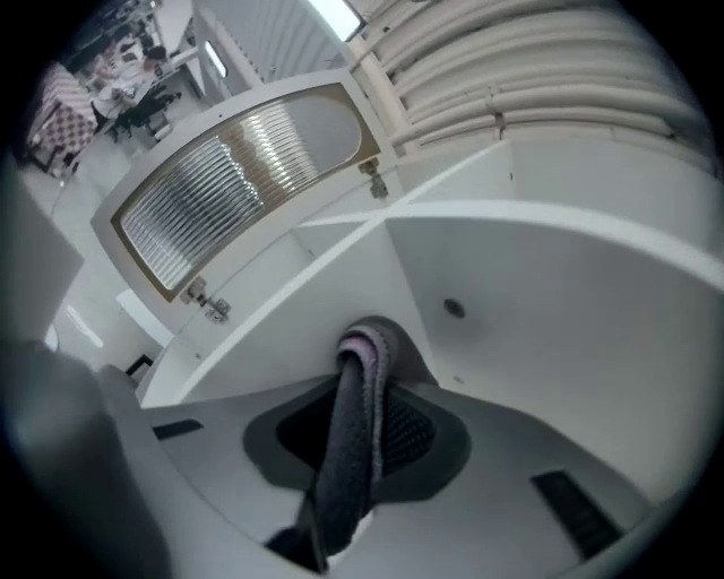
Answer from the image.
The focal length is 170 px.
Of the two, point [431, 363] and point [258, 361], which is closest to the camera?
point [258, 361]
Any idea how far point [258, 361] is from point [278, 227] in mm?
295 mm
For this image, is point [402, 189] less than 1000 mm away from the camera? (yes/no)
yes
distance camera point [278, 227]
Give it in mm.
296 mm
